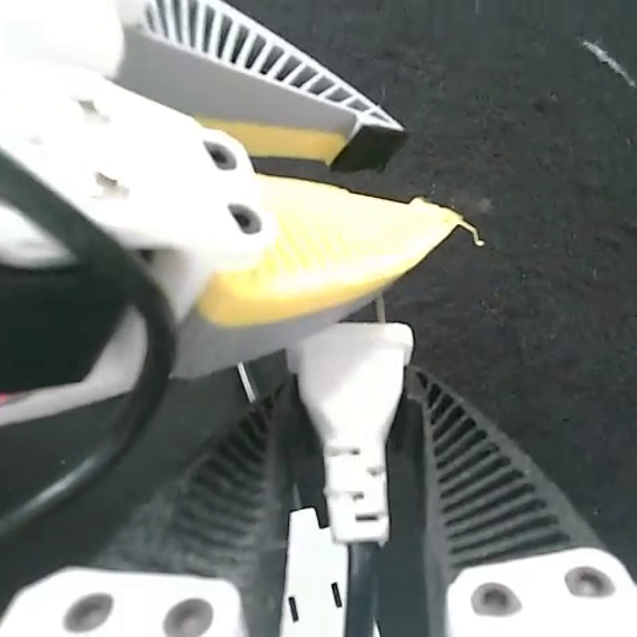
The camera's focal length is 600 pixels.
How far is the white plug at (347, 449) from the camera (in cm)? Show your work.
True size ~ 4.1 cm
Edges: (345, 543), (351, 323)
Apparent size = sqrt((351 - 345)**2 + (543 - 323)**2) = 220 px
Depth = focal length * true size / apparent size = 600 * 4.1 / 220 = 11.2 cm
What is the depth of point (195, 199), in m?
0.075
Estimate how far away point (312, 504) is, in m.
0.188
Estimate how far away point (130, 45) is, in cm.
9.3
